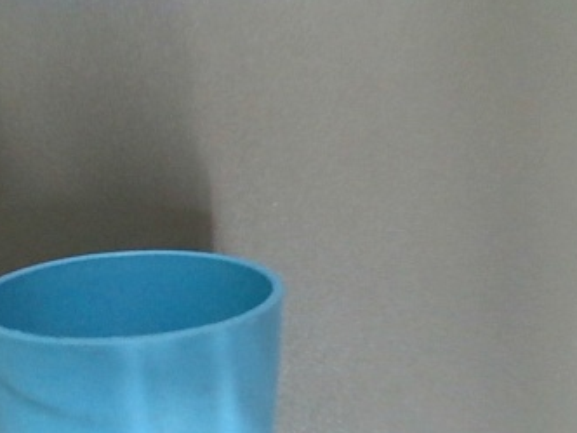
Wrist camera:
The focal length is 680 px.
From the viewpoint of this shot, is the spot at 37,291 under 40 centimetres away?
Yes.
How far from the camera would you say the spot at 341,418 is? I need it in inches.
Roughly 9.1 inches.
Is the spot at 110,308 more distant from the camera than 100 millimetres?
Yes.
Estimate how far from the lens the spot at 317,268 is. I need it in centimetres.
Approximately 22.2 centimetres.
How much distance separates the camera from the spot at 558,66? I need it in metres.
0.239 metres.
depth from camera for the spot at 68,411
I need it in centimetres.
The spot at 68,411 sits about 13.0 centimetres away.
